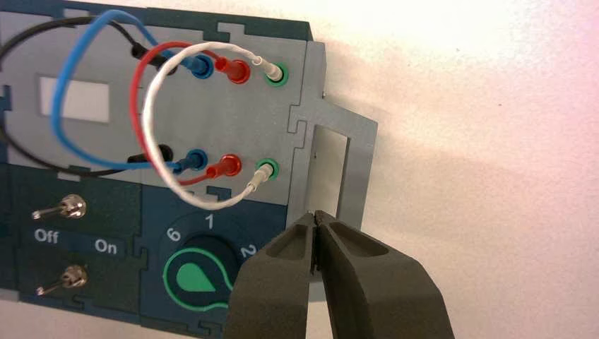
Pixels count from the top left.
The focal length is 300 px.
Point (467, 185) is it farther from camera than point (252, 123)? Reply YES or NO. -> YES
Is point (304, 140) more distant from the camera than 4 in? Reply YES or NO. -> YES
Say the depth of the top switch at (70, 206). -> 8.1 in
Is point (331, 241) farther from the camera than point (522, 253)? Reply YES or NO. -> NO
Which one is more in the foreground, point (287, 216) or point (467, 268)? -> point (287, 216)
Tell me how far it is between point (304, 140) and the top switch at (70, 206). -> 6.6 in
